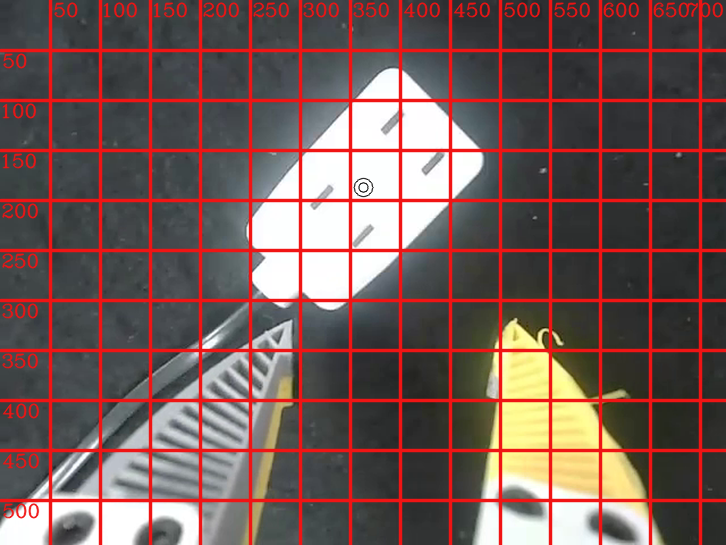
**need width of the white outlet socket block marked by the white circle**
3.2 cm

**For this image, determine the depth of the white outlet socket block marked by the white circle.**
11.9 cm

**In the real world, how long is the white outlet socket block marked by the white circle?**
5.9 cm

